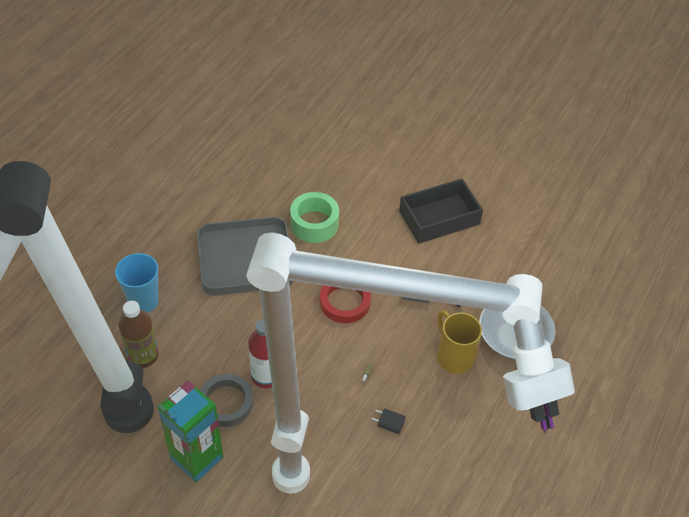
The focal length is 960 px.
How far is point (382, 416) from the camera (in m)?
1.838
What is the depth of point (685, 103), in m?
2.431
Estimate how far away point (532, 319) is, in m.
1.392
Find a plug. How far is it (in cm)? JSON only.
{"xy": [390, 421], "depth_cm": 183.3}
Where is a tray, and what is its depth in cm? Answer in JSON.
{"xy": [232, 253], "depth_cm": 208.7}
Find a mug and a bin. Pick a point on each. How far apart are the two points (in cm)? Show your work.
Mug: pixel (458, 332), depth ≈ 193.7 cm
Bin: pixel (440, 210), depth ≈ 218.2 cm
Difference in the image plane ≈ 25.9 cm
Depth difference = 218.2 - 193.7 = 24.5 cm
Distance = sqrt(difference in the image plane^2 + depth difference^2) = sqrt(25.9^2 + 24.5^2) = 35.7 cm
